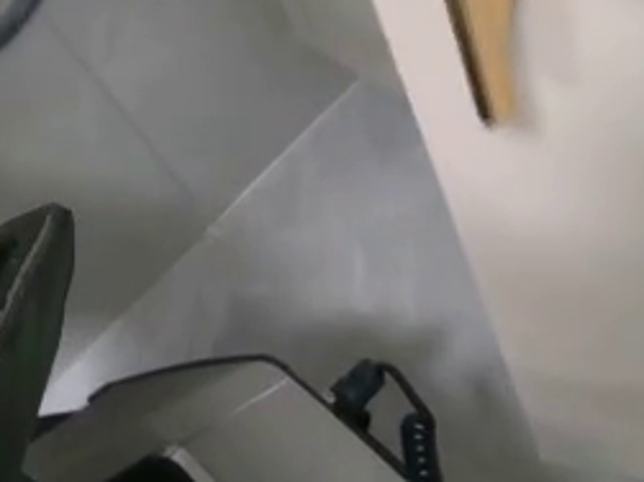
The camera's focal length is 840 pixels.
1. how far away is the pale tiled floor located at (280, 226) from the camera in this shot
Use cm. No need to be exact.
96cm
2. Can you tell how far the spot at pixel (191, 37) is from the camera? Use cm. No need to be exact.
88cm
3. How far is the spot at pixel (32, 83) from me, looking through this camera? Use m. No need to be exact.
0.80m
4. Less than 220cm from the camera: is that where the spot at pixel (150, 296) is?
yes
